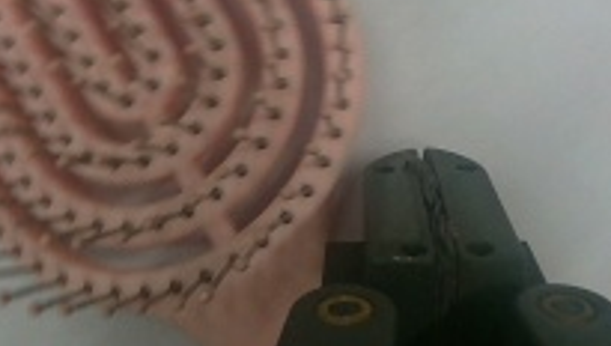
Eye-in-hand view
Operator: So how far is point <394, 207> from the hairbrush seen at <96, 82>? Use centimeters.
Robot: I get 4.6 cm.
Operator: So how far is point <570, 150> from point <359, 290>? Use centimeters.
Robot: I get 5.9 cm.
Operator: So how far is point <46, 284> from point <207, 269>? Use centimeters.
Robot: I get 3.6 cm.
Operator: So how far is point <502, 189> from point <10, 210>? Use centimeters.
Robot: I get 7.9 cm.
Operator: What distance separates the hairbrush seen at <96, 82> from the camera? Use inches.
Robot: Somewhere near 3.7 in.
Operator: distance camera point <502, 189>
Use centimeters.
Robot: Around 11.3 cm.
